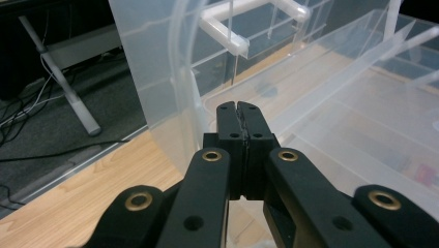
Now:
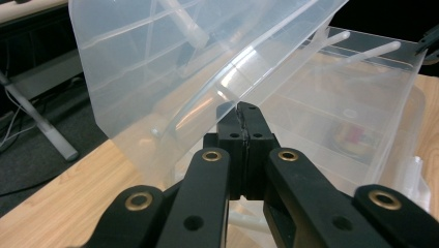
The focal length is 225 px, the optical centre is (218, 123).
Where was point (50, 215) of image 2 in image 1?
[83, 205]
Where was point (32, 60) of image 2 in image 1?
[68, 31]
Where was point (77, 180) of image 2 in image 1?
[111, 171]
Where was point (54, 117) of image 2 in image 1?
[81, 89]
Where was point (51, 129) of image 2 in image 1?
[77, 101]
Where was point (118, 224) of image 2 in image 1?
on the gripper
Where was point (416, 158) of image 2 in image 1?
out of view
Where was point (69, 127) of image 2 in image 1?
[95, 102]
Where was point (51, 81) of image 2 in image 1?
[83, 54]
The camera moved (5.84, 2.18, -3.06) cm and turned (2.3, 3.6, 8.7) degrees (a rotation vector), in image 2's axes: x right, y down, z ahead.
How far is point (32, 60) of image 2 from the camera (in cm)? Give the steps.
Match in image 1: (68, 31)
Lens distortion: small
Corrected for the turn = (68, 31) rotated by (-2.3, -3.6, -8.7) degrees = (37, 63)
Disparity in x = 37 - 32 = 5 px, too small to triangulate
Depth by eye ≈ 148.1 cm
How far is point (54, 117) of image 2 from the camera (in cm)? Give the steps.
Match in image 1: (81, 89)
Lens distortion: small
Corrected for the turn = (81, 89) rotated by (-2.3, -3.6, -8.7) degrees = (58, 120)
Disparity in x = 58 - 54 = 4 px, too small to triangulate
Depth by eye ≈ 157.9 cm
